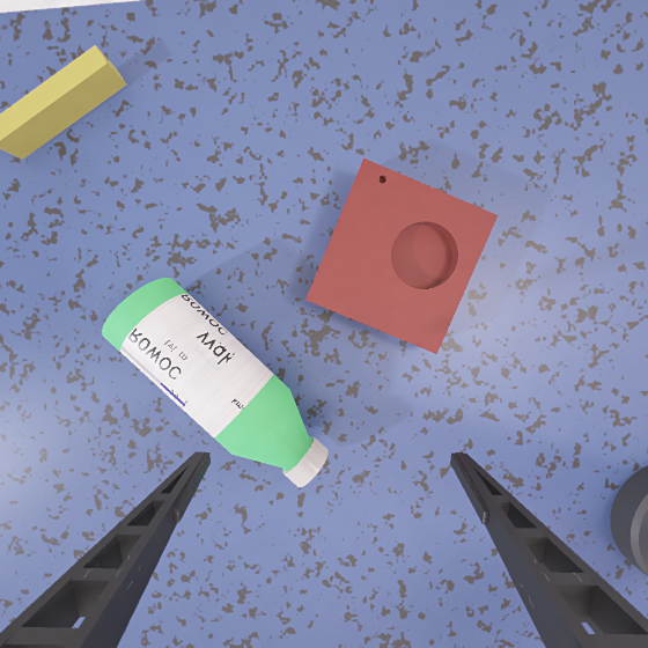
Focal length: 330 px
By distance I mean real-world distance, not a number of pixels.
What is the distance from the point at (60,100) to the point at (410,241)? 24.3 centimeters
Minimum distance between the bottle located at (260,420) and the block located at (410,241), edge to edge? 5.0 centimeters
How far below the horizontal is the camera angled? 86 deg
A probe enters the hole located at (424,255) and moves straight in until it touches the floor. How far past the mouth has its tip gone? 0.9 centimeters
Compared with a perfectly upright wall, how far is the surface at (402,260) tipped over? 90 deg
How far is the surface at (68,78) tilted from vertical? 90 deg
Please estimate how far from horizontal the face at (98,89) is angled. 90 deg
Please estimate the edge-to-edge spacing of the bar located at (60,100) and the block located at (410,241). 17.3 centimeters
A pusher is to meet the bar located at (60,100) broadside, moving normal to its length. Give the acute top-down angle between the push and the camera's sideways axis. 55 deg
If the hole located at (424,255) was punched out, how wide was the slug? 4.2 centimeters
